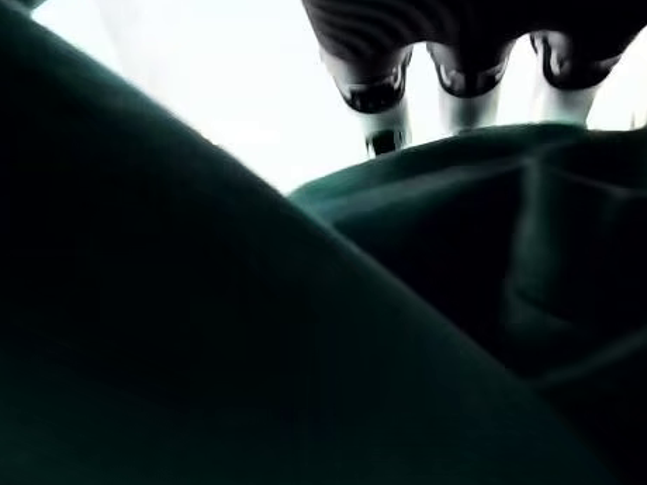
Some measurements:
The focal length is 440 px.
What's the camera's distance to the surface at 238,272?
~6.6 cm
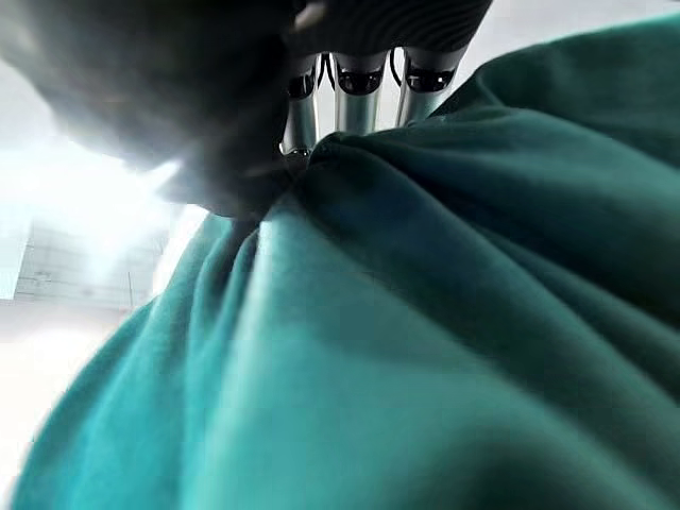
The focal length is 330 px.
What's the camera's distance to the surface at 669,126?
~7.8 cm
